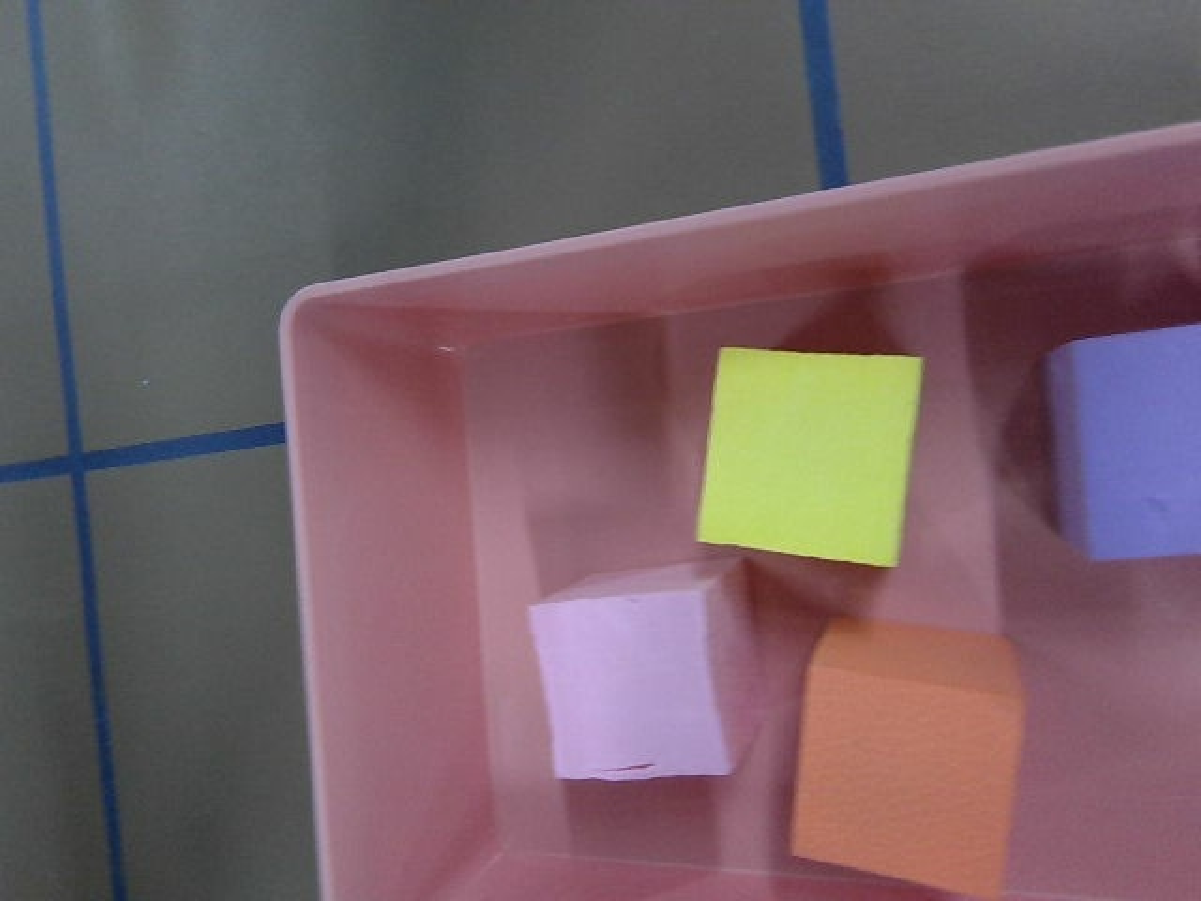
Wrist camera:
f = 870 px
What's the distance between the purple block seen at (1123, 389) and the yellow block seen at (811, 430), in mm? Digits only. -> 84
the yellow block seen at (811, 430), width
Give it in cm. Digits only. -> 6
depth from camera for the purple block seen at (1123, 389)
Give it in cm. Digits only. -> 23
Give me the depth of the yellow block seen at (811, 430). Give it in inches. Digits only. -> 10
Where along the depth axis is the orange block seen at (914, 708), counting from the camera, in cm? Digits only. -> 25
